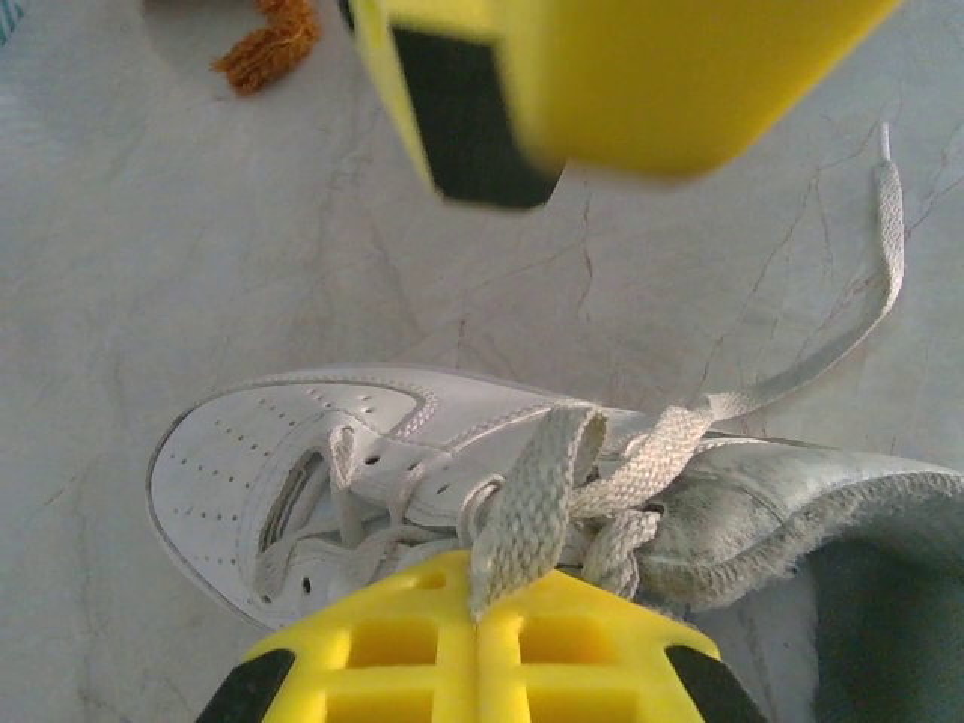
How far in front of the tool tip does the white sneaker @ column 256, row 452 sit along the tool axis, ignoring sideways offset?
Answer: approximately 0.072 m
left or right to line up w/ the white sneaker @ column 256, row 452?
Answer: left
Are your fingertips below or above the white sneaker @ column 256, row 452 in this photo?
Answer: below
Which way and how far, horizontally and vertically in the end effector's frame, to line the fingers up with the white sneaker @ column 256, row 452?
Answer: 0.062 m to the left and 0.024 m down
